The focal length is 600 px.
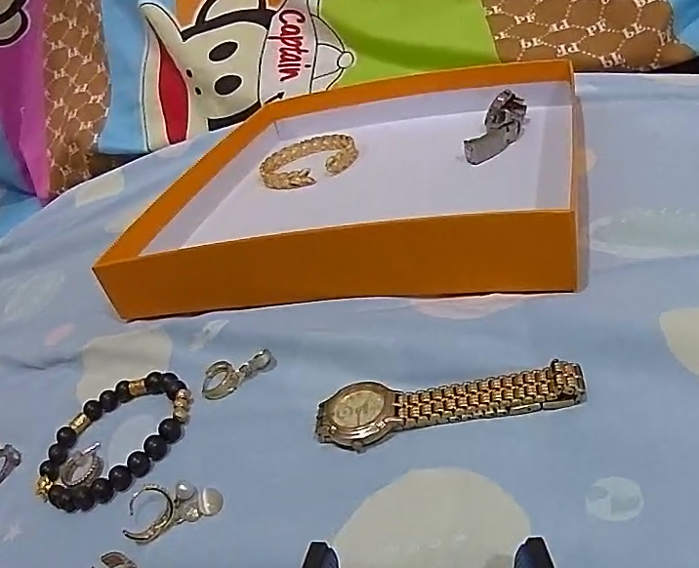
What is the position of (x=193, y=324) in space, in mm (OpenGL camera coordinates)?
(-64, -15, -244)

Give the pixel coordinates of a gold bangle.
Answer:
(310, 162)

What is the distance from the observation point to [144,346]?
0.811 ft

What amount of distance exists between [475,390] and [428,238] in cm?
5.8

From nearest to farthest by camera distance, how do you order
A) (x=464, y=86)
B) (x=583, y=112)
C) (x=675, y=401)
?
(x=675, y=401) → (x=583, y=112) → (x=464, y=86)

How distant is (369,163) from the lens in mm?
345

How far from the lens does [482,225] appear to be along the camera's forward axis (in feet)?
0.639

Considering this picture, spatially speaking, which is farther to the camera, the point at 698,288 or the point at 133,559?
the point at 698,288

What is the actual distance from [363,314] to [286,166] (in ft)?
0.611

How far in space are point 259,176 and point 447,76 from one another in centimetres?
13.4

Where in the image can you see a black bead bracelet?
(120, 440)

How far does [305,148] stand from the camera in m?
0.385

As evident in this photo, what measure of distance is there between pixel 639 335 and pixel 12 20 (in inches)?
31.92

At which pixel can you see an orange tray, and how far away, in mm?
(345,260), 220 mm

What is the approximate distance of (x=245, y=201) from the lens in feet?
1.154

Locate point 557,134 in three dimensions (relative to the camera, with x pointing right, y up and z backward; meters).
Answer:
(0.111, 0.086, -0.315)

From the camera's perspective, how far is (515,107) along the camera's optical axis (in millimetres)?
340

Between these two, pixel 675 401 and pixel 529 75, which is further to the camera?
pixel 529 75

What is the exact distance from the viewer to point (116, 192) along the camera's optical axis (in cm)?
45.4

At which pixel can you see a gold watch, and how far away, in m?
(447, 401), 0.172 m

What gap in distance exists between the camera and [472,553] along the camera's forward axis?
0.427ft
